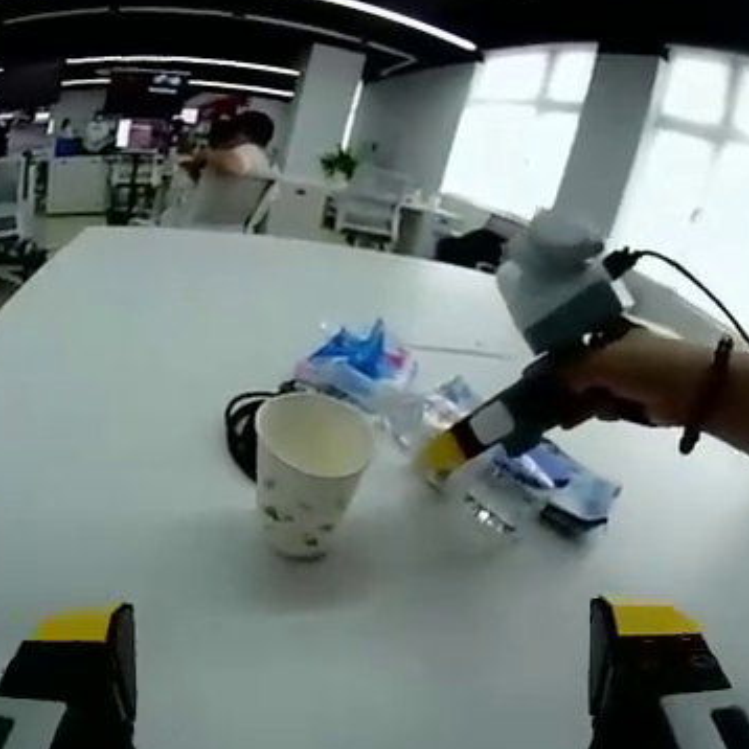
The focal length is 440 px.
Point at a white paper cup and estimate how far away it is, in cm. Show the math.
Position in the image: (316, 442)
Opposite edges: (313, 394), (313, 557)
Apparent size = 557 − 394 = 163 px
Physical size ≈ 9.8 cm
Distance from the camera = focal length × physical size ÷ apparent size = 440 × 9.8 ÷ 163 = 26.5 cm
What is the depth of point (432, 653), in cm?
22.4
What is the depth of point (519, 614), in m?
0.26
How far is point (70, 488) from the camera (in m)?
0.26
